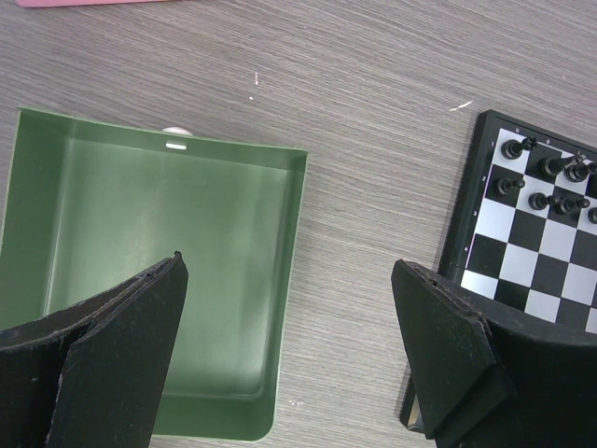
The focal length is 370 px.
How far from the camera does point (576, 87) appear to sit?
34.9 centimetres

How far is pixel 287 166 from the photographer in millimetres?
299

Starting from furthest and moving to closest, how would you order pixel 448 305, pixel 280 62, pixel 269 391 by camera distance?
pixel 280 62, pixel 269 391, pixel 448 305

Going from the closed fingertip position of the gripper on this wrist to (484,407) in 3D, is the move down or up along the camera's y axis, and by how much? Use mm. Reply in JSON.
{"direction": "down", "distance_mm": 22}

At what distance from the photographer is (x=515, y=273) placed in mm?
316

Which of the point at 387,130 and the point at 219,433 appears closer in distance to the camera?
the point at 219,433

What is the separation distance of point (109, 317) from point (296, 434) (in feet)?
0.868

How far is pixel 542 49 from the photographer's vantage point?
13.59 inches

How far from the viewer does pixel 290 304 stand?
30.4cm

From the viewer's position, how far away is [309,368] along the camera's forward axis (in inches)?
11.97

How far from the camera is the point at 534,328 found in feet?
0.255

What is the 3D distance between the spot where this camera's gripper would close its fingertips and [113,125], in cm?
15.6

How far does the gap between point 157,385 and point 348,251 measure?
8.47 inches

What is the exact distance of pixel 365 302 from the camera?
0.313 meters

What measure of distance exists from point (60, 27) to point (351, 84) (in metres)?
0.238

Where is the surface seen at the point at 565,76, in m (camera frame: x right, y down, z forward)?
(0.256, -0.144, 0.348)

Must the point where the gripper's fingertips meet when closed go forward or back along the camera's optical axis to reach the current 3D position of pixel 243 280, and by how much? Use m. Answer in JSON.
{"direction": "forward", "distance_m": 0.148}

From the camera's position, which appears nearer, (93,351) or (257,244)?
(93,351)

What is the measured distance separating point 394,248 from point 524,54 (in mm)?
225

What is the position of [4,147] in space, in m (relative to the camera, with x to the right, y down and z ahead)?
(-0.225, -0.060, 0.276)

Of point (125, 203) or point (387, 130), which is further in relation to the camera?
point (387, 130)

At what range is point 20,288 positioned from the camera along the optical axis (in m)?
0.244

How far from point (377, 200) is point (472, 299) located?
0.734ft

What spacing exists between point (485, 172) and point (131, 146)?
294 millimetres

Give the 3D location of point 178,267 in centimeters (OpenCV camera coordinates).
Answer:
(-4.6, 1.6, 14.1)

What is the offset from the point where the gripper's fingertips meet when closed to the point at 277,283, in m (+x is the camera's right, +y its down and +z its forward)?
(-0.014, 0.028, 0.150)

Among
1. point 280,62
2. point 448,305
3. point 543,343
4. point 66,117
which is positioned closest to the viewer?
point 543,343
